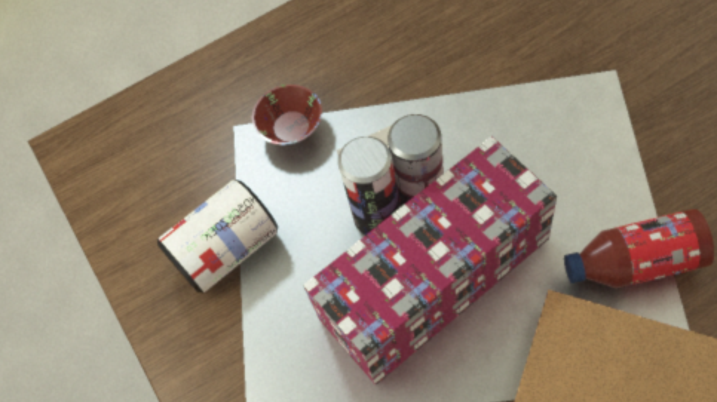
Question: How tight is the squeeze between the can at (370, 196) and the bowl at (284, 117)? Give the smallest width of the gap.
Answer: 0.091 m.

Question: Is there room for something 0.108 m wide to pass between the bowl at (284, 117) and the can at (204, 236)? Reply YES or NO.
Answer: NO.

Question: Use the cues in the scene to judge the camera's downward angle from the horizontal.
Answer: 62 degrees.

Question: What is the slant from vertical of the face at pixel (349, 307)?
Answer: 90 degrees.

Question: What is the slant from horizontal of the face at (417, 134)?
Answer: 0 degrees.

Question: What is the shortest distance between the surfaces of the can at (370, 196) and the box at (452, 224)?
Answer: 0.025 m.

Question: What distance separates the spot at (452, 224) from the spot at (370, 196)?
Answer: 0.087 m.

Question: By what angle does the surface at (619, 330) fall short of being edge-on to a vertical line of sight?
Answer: 90 degrees.

